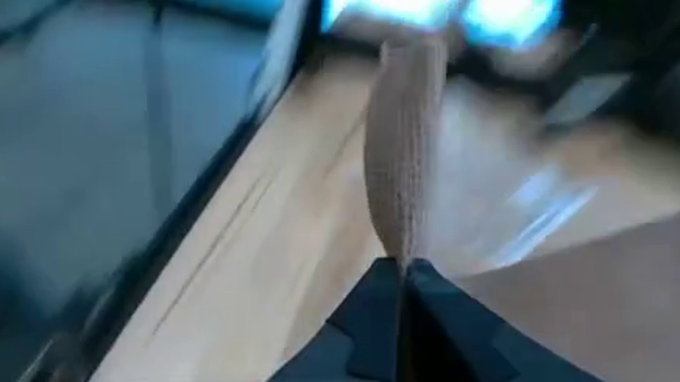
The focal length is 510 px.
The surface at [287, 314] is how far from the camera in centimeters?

33.4

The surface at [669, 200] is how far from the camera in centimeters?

46.4

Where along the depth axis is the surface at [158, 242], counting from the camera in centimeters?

36.4

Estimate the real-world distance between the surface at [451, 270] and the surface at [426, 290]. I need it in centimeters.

29.8

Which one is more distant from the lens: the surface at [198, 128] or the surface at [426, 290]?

surface at [198, 128]

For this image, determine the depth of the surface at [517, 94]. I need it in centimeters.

54.8

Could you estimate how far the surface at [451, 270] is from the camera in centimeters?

37.4

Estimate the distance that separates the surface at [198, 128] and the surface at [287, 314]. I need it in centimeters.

21.3

